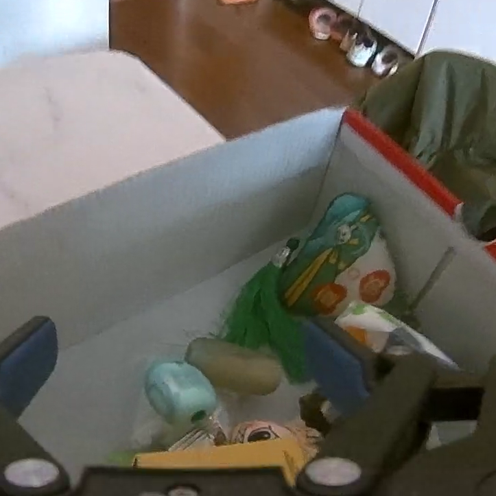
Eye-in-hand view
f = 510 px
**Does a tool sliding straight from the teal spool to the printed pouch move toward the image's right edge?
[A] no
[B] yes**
B

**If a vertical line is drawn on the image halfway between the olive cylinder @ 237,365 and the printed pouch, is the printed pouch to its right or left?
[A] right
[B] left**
A

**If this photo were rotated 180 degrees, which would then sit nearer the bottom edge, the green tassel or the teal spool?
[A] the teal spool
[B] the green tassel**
B

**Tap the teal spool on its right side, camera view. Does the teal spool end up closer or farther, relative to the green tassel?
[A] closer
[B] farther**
B

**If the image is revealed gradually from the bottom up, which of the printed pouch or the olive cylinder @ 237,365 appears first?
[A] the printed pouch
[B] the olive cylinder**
B

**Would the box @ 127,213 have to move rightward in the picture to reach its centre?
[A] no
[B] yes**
B

